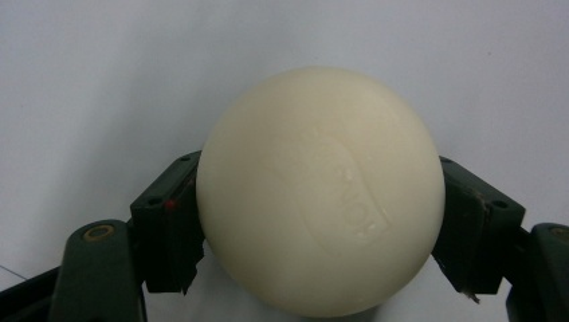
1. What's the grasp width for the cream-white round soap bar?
5.7 cm.
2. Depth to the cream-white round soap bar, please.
6.3 cm.
